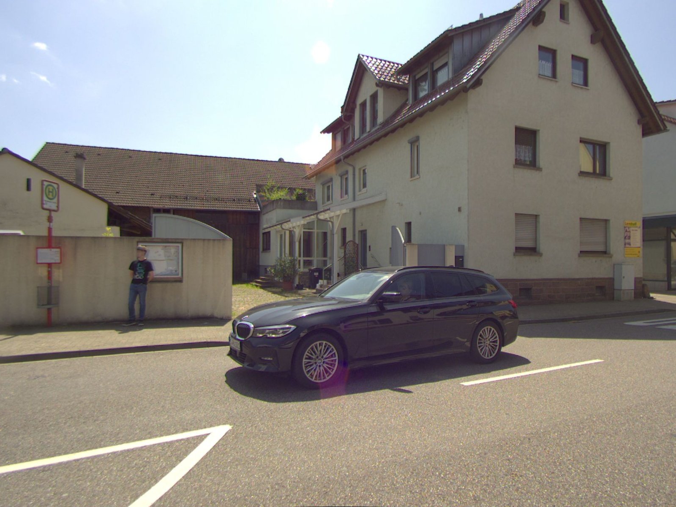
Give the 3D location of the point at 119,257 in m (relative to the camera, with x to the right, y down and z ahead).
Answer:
(-5.09, 0.09, 9.74)

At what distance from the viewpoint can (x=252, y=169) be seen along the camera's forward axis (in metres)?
34.1

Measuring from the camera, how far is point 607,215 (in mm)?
16278

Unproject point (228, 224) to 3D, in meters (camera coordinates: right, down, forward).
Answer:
(-7.54, -1.91, 28.84)

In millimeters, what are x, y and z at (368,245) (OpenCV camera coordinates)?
(1421, -351, 19659)

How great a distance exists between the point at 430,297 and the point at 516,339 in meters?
1.64

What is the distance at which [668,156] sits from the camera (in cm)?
2025

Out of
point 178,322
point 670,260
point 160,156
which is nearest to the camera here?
point 178,322

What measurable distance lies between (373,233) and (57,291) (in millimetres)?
12710

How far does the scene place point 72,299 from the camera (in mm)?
9382

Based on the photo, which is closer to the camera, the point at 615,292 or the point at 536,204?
the point at 536,204

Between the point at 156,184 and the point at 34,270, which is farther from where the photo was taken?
the point at 156,184

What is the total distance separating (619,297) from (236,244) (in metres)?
22.3

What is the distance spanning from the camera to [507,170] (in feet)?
46.6

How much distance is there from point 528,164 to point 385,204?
5.88 metres

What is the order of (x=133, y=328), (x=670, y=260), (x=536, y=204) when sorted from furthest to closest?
(x=670, y=260) > (x=536, y=204) > (x=133, y=328)

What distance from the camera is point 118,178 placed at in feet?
94.2

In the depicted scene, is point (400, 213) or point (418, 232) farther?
point (400, 213)

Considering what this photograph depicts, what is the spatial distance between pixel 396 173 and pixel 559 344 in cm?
1103

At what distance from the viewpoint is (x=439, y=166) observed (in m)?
14.7

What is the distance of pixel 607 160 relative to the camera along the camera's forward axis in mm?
16362

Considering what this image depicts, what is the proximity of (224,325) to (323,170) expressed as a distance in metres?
16.8

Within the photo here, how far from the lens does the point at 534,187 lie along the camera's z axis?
48.3 feet
